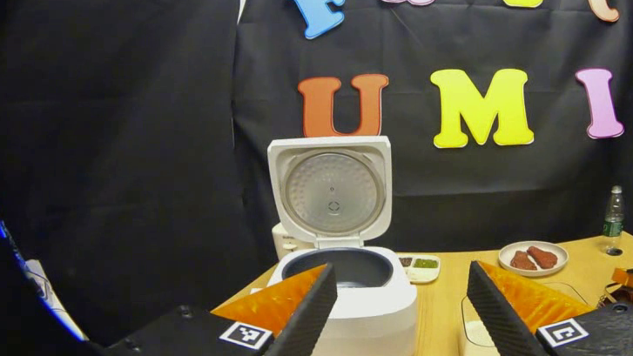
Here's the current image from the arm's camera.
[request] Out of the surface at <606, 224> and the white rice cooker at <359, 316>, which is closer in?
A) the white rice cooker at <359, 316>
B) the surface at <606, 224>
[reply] A) the white rice cooker at <359, 316>
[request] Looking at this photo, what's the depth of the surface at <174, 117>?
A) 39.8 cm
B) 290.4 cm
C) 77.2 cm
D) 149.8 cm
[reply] C) 77.2 cm
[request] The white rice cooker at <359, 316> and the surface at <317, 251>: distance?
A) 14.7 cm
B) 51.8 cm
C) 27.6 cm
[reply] C) 27.6 cm
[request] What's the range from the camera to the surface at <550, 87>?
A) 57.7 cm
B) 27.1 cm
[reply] A) 57.7 cm
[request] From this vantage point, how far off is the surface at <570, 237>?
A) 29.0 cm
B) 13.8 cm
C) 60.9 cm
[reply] C) 60.9 cm
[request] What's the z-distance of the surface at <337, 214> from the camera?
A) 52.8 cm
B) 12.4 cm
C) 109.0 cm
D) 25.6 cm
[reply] A) 52.8 cm
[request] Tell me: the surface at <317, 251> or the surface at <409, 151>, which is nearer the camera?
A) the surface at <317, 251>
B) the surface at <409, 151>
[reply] A) the surface at <317, 251>
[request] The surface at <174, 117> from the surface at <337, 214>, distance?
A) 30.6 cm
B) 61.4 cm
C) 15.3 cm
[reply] B) 61.4 cm
